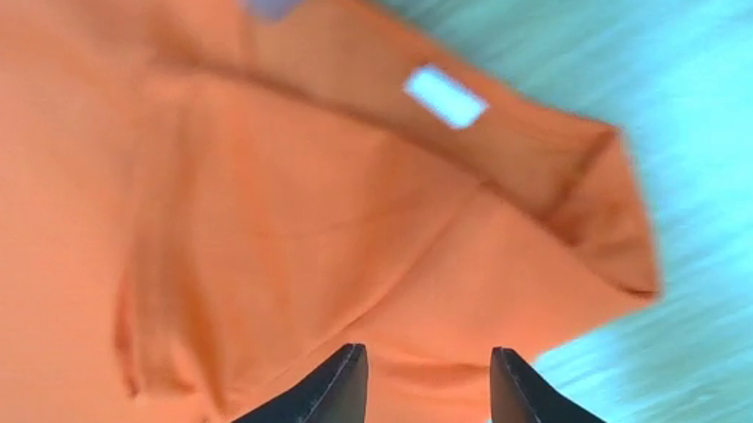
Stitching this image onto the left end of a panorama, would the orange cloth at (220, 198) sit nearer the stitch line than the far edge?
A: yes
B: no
B
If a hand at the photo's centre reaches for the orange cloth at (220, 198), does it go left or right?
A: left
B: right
A
